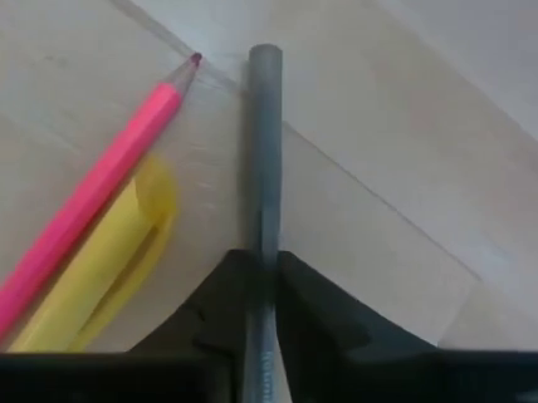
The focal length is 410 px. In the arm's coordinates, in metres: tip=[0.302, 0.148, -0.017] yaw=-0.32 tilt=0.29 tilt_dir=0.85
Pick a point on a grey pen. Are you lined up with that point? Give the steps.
Grey pen: pixel (263, 158)
Spot straight below the gripper: (256, 268)
Gap right in the picture ≈ 0.000 m
Gap up in the picture ≈ 0.029 m
Picture right, in the arm's axes = (cos(yaw), sin(yaw)) = (cos(-0.32), sin(-0.32)) = (0.949, -0.315)
Picture up, in the arm's axes = (-sin(yaw), cos(yaw)) = (0.315, 0.949)
Move = gap right × picture right + gap up × picture up = 0.000 × (0.949, -0.315) + 0.029 × (0.315, 0.949) = (0.009, 0.028) m
Goal = tip + move = (0.302, 0.148) + (0.009, 0.028) = (0.311, 0.176) m
Length of the move = √(0.009² + 0.028²) = 0.029 m
Lined up (within 0.02 m)? 0.029 ≥ 0.02, so no
